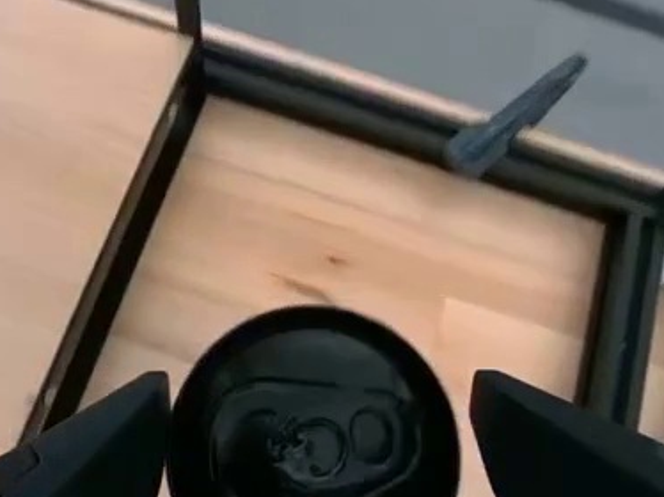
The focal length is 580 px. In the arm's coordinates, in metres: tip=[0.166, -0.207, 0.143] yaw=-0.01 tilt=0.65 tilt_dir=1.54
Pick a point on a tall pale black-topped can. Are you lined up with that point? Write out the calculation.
Tall pale black-topped can: at (306, 453)
Where the gripper would land if lowered straight down: (330, 389)
Error right in the picture ≈ -0.005 m
Error up in the picture ≈ -0.011 m
Picture right, in the arm's axes = (cos(yaw), sin(yaw)) = (cos(-0.01), sin(-0.01)) = (1.000, -0.010)
Picture up, in the arm's axes = (-sin(yaw), cos(yaw)) = (0.010, 1.000)
Move = error right * picture right + error up * picture up = -0.005 * (1.000, -0.010) + (-0.011) * (0.010, 1.000) = (-0.005, -0.011) m
Target = tip + move = (0.166, -0.207) + (-0.005, -0.011) = (0.161, -0.218) m
Distance to move = sqrt((-0.005)^2 + (-0.011)^2) = 0.012 m
Lined up (within 0.02 m)? 0.012 < 0.02, so yes
